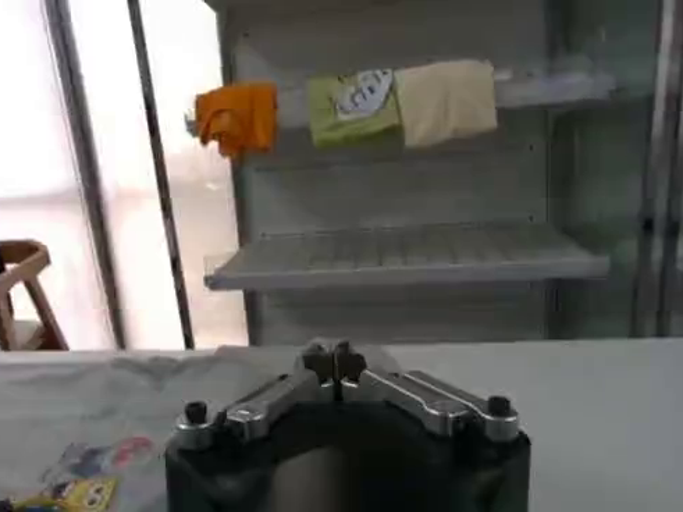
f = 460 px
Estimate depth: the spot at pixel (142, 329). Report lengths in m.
1.860 m
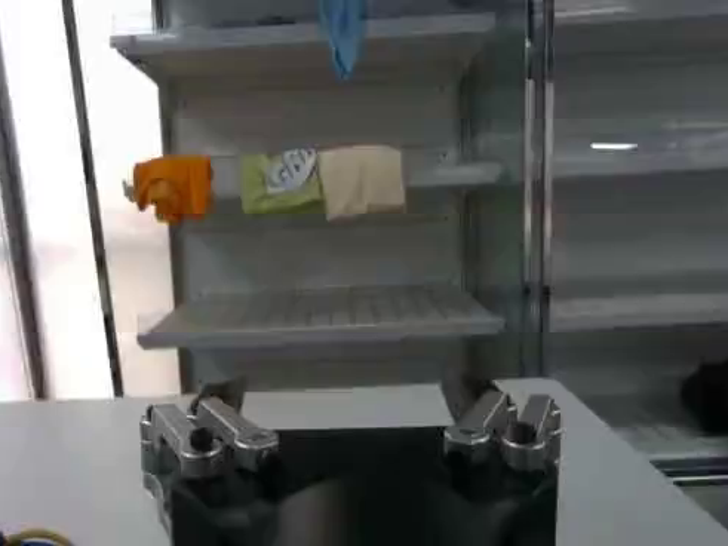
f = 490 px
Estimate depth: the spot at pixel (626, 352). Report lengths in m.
1.614 m
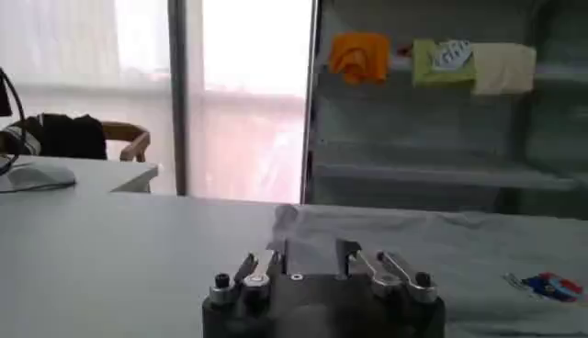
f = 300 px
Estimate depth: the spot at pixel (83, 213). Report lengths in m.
0.445 m
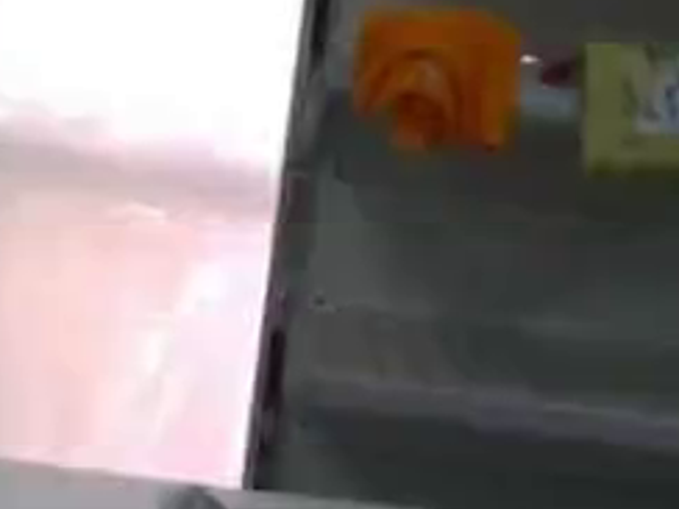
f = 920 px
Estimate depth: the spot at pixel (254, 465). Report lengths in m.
1.415 m
